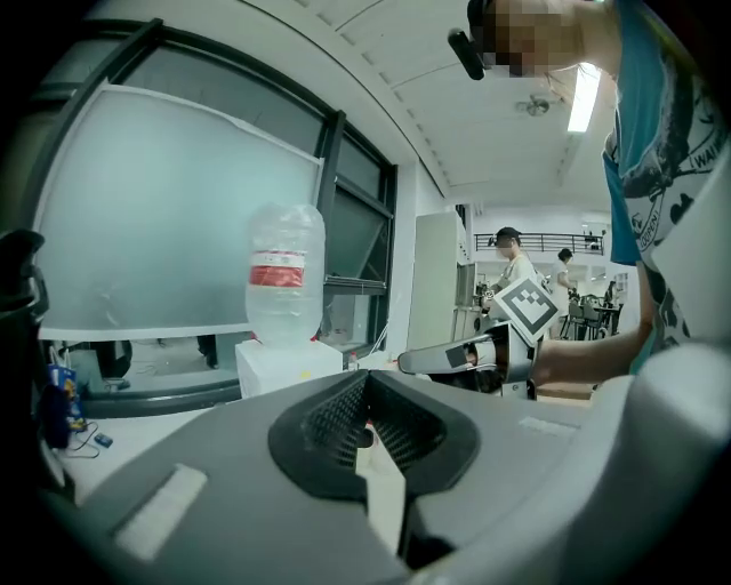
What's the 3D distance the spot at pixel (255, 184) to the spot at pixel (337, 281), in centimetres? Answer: It comes to 83.4 centimetres.
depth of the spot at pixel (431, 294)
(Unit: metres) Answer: That's 1.555 metres.
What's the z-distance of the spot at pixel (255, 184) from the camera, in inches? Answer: Roughly 31.0 inches from the viewpoint.
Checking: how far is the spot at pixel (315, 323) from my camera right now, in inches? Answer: About 21.3 inches from the camera.
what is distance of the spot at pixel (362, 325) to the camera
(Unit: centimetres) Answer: Estimated at 198.1 centimetres.
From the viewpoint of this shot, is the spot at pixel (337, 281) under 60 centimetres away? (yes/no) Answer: No.
